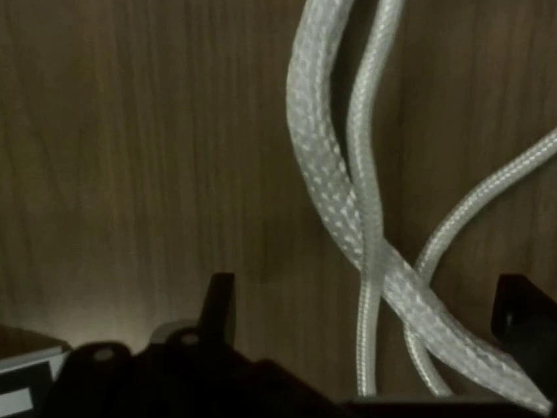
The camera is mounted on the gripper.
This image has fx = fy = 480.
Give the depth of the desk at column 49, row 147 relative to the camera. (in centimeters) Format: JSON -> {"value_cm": 16.8}
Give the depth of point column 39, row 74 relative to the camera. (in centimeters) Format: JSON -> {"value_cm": 16.3}
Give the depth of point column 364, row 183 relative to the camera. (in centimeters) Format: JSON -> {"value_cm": 15.4}
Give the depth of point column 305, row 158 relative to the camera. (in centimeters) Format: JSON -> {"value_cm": 15.7}
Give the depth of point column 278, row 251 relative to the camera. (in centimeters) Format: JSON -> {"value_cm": 17.1}
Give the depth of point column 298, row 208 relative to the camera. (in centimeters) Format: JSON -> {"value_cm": 16.7}
